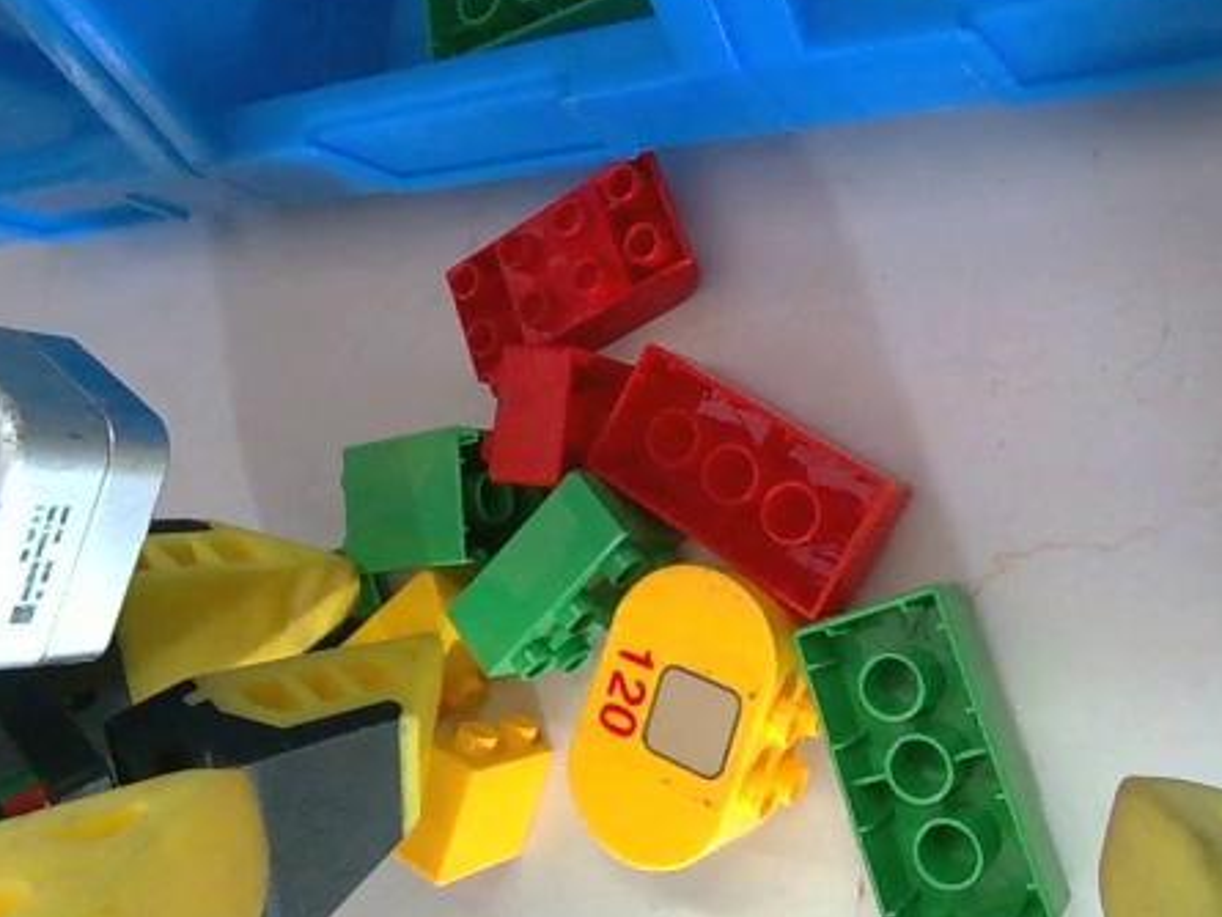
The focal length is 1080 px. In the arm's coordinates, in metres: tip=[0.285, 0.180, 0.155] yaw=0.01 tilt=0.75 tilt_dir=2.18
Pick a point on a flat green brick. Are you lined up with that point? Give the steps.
Flat green brick: at (929, 767)
Where the gripper would land if it went straight down: (988, 699)
Gap right in the picture ≈ -0.013 m
Gap up in the picture ≈ -0.014 m
Picture right, in the arm's axes = (cos(yaw), sin(yaw)) = (cos(0.01), sin(0.01)) = (1.000, 0.010)
Picture up, in the arm's axes = (-sin(yaw), cos(yaw)) = (-0.010, 1.000)
Move = gap right × picture right + gap up × picture up = -0.013 × (1.000, 0.010) + (-0.014) × (-0.010, 1.000) = (-0.013, -0.014) m
New position = tip + move = (0.285, 0.180) + (-0.013, -0.014) = (0.272, 0.166) m
Distance to move = √((-0.013)² + (-0.014)²) = 0.019 m
Lined up (within 0.02 m)? 0.019 < 0.02, so yes
